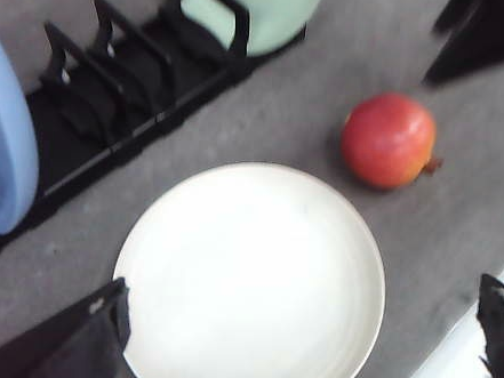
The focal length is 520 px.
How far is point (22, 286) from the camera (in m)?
0.405
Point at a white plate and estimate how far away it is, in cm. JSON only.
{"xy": [250, 267], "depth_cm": 42.3}
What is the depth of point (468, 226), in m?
0.465
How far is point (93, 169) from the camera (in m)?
0.445
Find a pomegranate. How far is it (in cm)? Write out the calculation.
Position in the image: (388, 138)
Edges: (343, 156), (434, 125)
Apparent size = sqrt((434 - 343)^2 + (156 - 125)^2) = 96 px
Physical size ≈ 8.2 cm
Depth = focal length * physical size / apparent size = 520 * 8.2 / 96 = 44.4 cm
